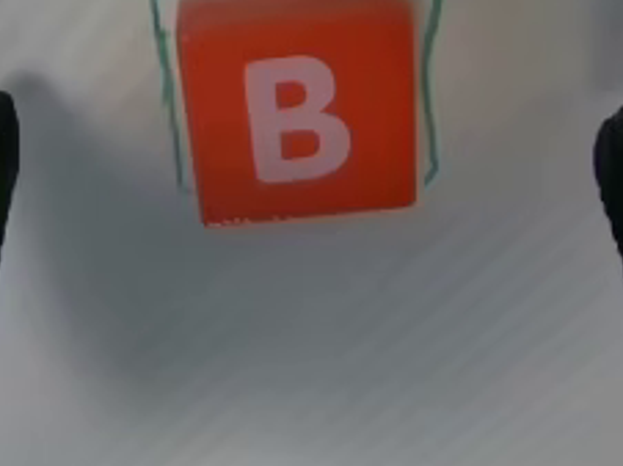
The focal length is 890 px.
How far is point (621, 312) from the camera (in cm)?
15.0
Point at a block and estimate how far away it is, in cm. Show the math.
Position in the image: (293, 53)
Opposite edges: (186, 112), (413, 88)
Apparent size = sqrt((413 - 186)^2 + (112 - 88)^2) = 228 px
Actual size ≈ 2.9 cm
Depth = focal length * actual size / apparent size = 890 * 2.9 / 228 = 11.3 cm
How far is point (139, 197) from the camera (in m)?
0.138
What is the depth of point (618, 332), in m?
0.152
